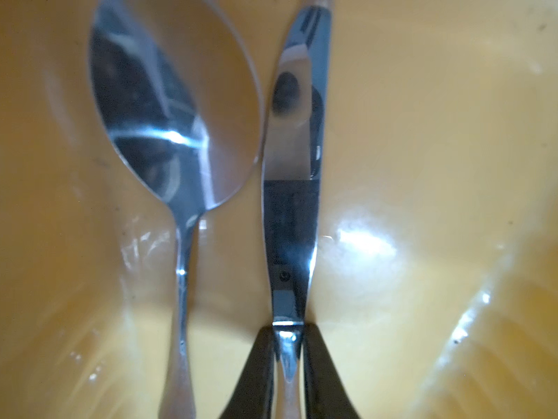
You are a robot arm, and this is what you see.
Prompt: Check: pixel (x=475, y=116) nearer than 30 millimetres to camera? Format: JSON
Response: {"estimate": false}

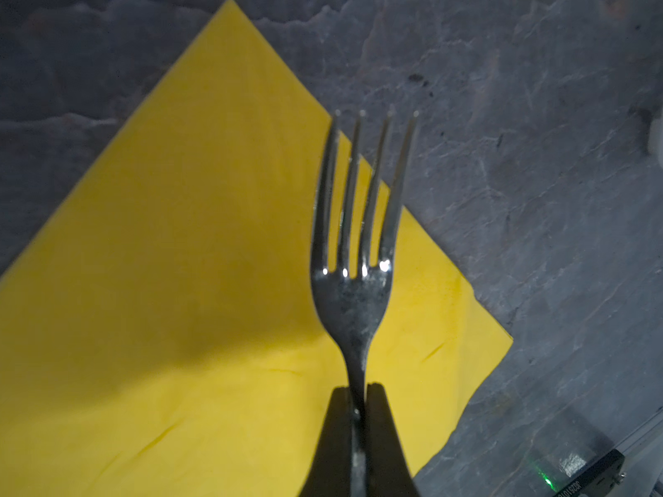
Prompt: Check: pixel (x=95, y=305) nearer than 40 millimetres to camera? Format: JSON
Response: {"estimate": false}

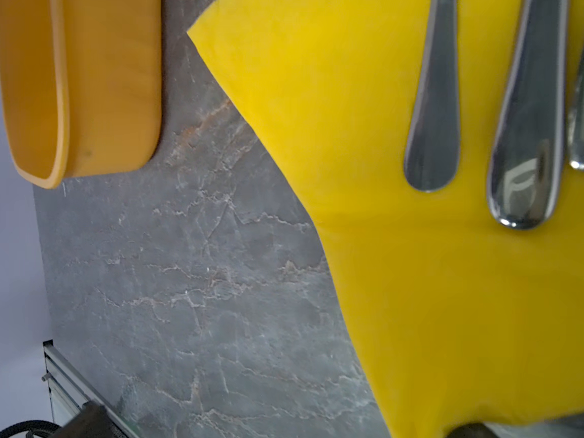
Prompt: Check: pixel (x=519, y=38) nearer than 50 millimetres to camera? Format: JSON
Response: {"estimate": false}

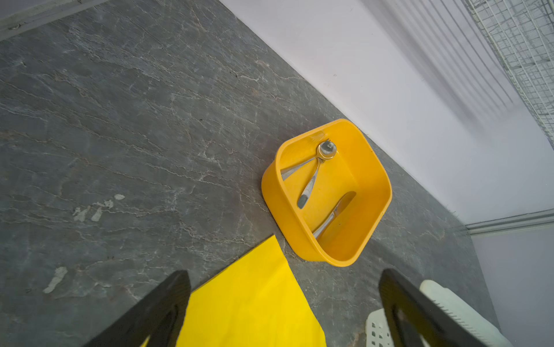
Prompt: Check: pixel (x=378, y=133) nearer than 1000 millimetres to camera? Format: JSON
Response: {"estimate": true}

